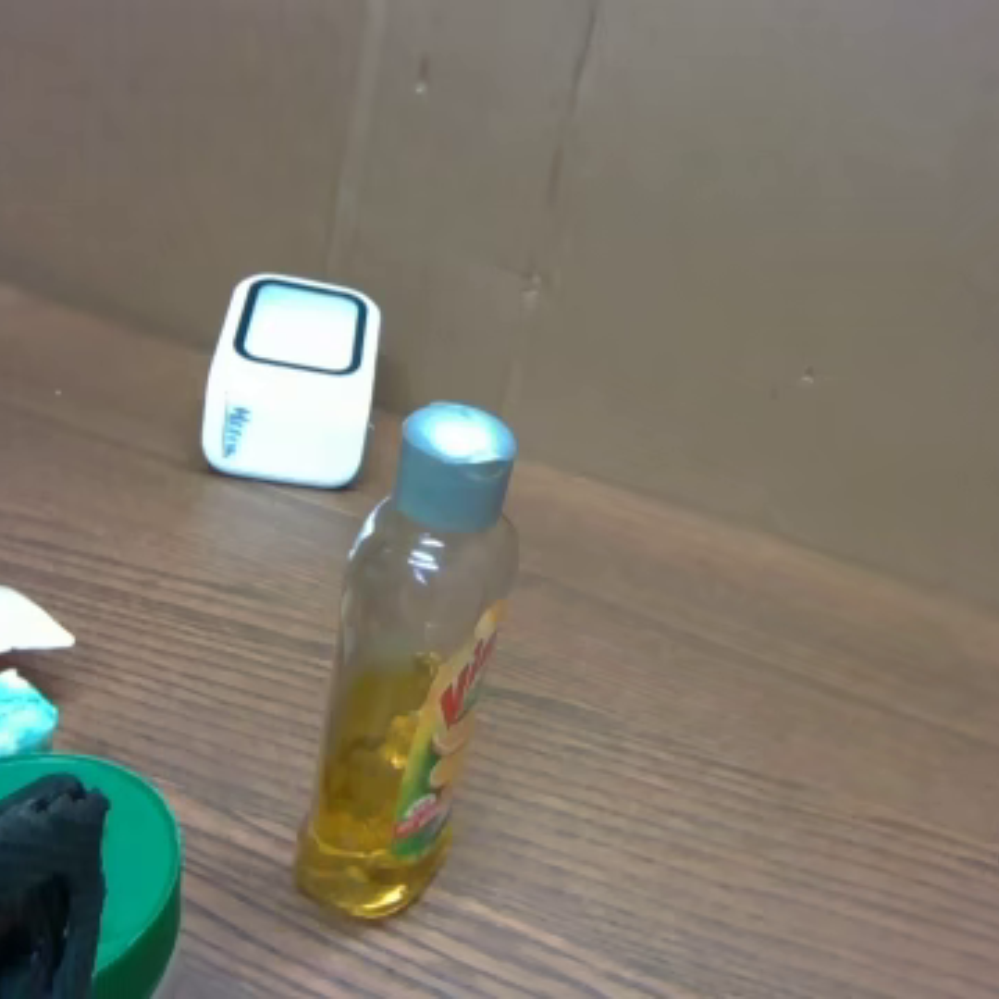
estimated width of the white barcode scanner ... 87mm
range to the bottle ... 239mm
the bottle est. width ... 39mm
